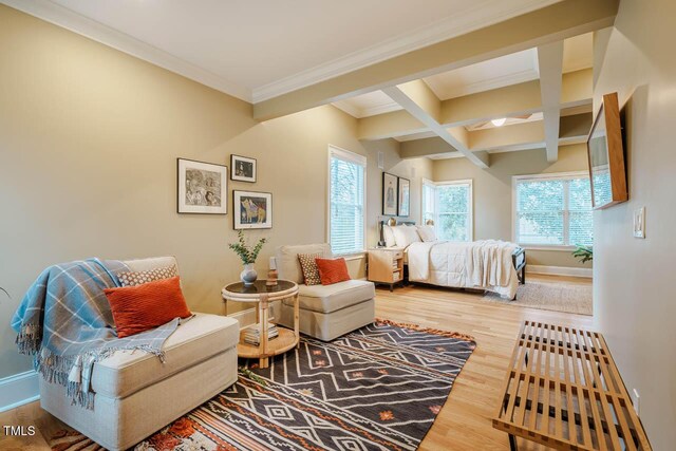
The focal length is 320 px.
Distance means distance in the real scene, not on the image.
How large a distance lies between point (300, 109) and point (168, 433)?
9.47 feet

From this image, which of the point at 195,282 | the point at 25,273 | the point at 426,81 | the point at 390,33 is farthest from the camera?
the point at 426,81

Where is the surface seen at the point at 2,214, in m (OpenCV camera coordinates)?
(-2.08, -0.07, 1.97)

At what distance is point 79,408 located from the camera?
1720 mm

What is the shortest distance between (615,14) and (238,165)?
315 centimetres

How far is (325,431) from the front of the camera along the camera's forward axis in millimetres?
1777

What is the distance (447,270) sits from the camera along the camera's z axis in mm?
5312

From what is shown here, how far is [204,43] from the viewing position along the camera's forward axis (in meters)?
2.64

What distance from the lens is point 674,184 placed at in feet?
3.27

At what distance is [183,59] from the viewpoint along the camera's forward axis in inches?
114

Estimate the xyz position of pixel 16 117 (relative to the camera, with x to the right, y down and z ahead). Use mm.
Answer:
(-2060, -690, 2041)

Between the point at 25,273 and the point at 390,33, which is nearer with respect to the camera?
the point at 25,273

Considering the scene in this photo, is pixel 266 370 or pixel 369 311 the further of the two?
pixel 369 311

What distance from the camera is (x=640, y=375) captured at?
4.33 ft

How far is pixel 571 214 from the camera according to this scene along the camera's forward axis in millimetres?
7051

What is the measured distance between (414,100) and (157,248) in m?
3.04

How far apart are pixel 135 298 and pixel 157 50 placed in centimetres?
210

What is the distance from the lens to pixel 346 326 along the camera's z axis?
323 centimetres

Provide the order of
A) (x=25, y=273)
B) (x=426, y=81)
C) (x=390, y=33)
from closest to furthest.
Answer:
(x=25, y=273), (x=390, y=33), (x=426, y=81)

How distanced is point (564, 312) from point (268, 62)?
15.0 feet

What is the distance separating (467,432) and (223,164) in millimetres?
3009

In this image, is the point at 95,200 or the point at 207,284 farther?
the point at 207,284

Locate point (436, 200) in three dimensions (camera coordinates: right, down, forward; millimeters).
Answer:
(2688, -690, 8672)
